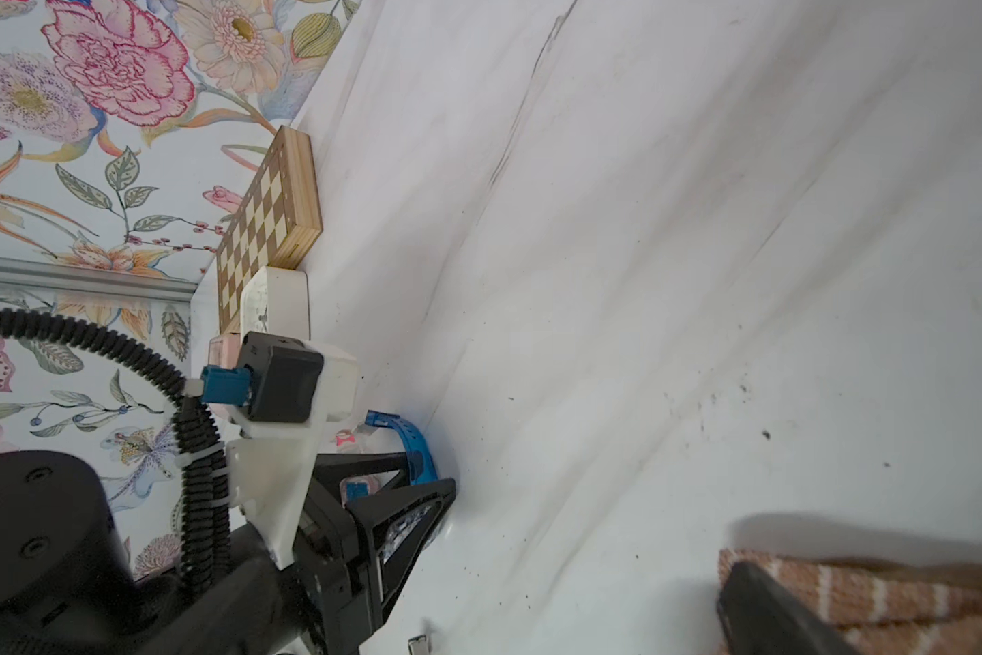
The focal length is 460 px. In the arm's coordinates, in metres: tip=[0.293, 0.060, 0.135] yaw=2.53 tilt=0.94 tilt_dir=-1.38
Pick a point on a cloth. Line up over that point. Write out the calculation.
Cloth: at (917, 620)
Where the gripper would land: (715, 503)
Offset right in the image: about 0.058 m
Offset up in the image: about -0.019 m
Image right, in the arm's axes = (cos(yaw), sin(yaw)) = (cos(2.53), sin(2.53)) = (-0.819, 0.574)
Image up, in the arm's axes = (-sin(yaw), cos(yaw)) = (-0.574, -0.819)
Move = offset right * image right + offset up * image up = 0.058 * (-0.819, 0.574) + (-0.019) * (-0.574, -0.819) = (-0.037, 0.049) m
Target = tip + move = (0.293, 0.060) + (-0.037, 0.049) = (0.256, 0.109) m
Distance to move = sqrt((-0.037)^2 + 0.049^2) = 0.061 m
Lined up already (within 0.02 m)? 0.061 >= 0.02, so no
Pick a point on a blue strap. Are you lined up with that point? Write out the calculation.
Blue strap: at (414, 439)
Where the gripper would land: (715, 503)
Offset right in the image: about -0.189 m
Offset up in the image: about 0.013 m
Image right, in the arm's axes = (cos(yaw), sin(yaw)) = (cos(2.53), sin(2.53)) = (-0.819, 0.574)
Image up, in the arm's axes = (-sin(yaw), cos(yaw)) = (-0.574, -0.819)
Move = offset right * image right + offset up * image up = -0.189 * (-0.819, 0.574) + 0.013 * (-0.574, -0.819) = (0.147, -0.119) m
Target = tip + move = (0.293, 0.060) + (0.147, -0.119) = (0.440, -0.059) m
Distance to move = sqrt(0.147^2 + (-0.119)^2) = 0.189 m
Lined up (within 0.02 m)? 0.189 >= 0.02, so no
